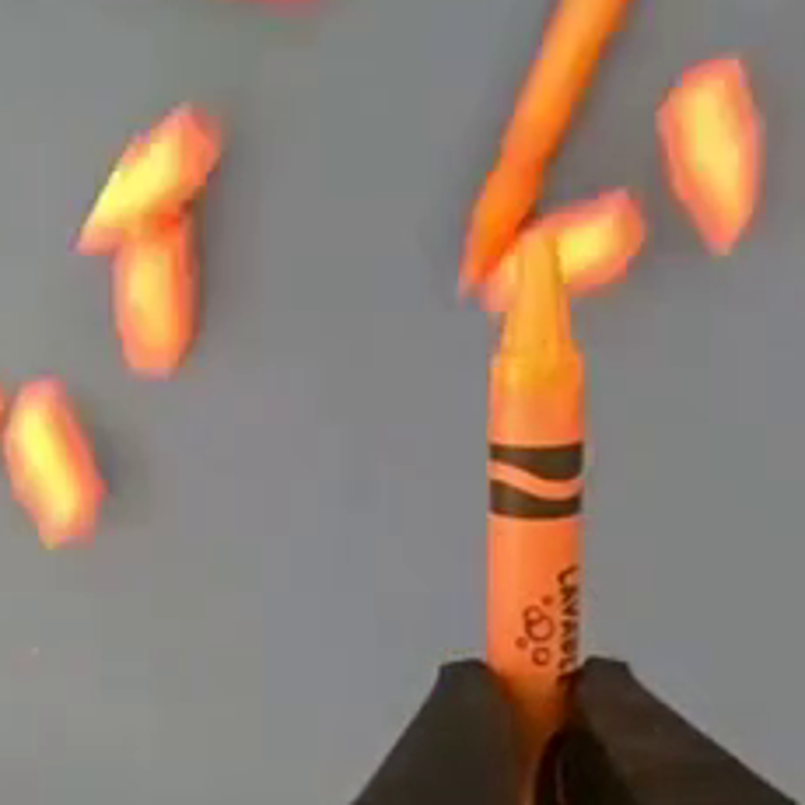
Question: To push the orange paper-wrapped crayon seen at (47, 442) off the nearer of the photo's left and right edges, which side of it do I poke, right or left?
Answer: Right.

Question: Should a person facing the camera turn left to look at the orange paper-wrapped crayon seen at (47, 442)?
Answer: No.

